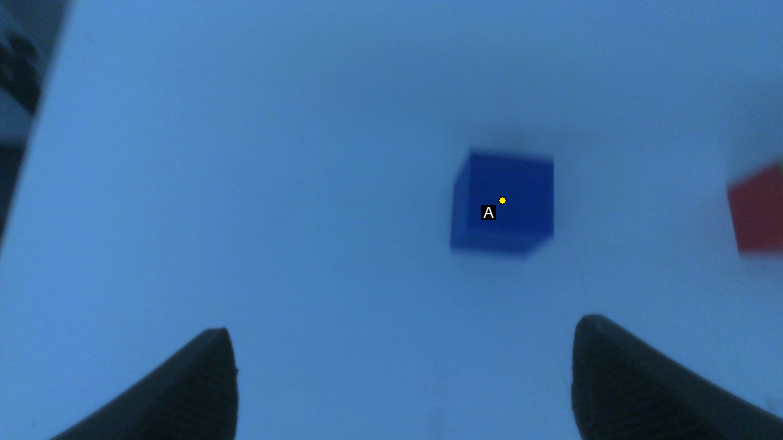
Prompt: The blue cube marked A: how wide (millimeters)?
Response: About 61 mm, judging by the image.

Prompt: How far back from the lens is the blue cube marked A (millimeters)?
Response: I'd estimate 308 mm.

